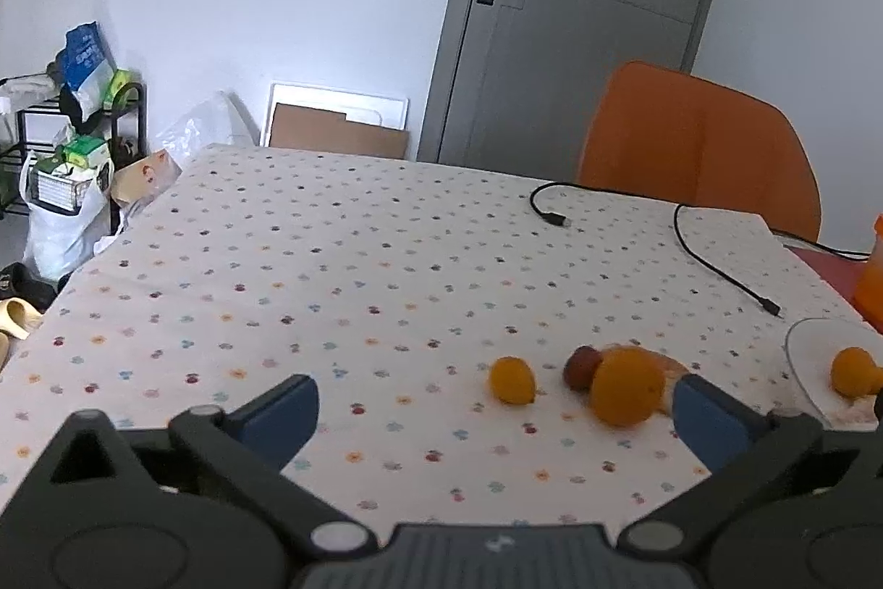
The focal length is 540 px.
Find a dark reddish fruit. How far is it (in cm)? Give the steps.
Position in the image: (580, 366)
Opposite edges: (571, 389), (591, 346)
Apparent span = √((591 − 571)² + (389 − 346)²) = 47 px
Actual span ≈ 2.8 cm
Depth = focal length × actual span / apparent span = 540 × 2.8 / 47 = 32.2 cm
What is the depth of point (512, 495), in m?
0.23
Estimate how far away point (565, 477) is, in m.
0.25
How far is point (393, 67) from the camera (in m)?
1.69
